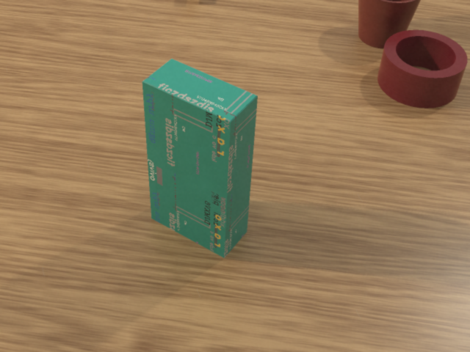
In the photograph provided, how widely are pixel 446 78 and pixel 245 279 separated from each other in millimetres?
374

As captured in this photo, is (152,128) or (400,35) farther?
(400,35)

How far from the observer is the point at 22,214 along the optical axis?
733 millimetres

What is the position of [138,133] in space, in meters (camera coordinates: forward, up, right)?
(0.829, 0.050, -0.115)

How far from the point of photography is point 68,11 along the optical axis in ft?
3.32

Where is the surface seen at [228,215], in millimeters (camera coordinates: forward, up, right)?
(661, -37, -6)

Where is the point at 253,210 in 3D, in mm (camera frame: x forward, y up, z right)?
(750, -37, 20)

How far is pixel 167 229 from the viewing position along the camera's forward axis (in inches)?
28.57

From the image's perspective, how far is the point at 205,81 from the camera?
2.003ft

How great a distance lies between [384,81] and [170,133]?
1.234 feet

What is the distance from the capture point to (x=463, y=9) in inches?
41.60

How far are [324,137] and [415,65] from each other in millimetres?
205

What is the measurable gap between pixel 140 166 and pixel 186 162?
0.534 feet

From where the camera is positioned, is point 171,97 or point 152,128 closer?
point 171,97

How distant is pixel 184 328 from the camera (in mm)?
643

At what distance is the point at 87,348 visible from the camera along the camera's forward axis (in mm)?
624

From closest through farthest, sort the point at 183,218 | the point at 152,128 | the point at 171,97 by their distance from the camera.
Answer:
the point at 171,97
the point at 152,128
the point at 183,218

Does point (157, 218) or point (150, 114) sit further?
point (157, 218)

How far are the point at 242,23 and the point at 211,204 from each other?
0.43 meters

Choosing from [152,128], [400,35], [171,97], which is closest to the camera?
[171,97]

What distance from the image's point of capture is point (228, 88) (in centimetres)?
60.5

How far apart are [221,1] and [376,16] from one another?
0.794 feet

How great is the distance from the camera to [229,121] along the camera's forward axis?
574 millimetres
